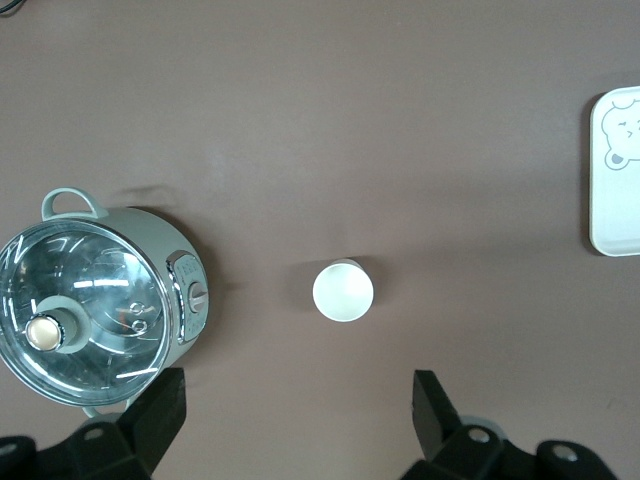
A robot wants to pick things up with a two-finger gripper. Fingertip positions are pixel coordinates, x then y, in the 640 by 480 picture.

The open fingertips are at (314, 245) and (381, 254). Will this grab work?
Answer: No

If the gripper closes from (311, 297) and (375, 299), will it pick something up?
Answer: Yes

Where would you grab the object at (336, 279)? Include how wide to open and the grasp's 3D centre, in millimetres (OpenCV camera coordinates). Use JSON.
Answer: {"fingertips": [[311, 283], [377, 290]], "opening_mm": 90, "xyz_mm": [28, 58, 529]}

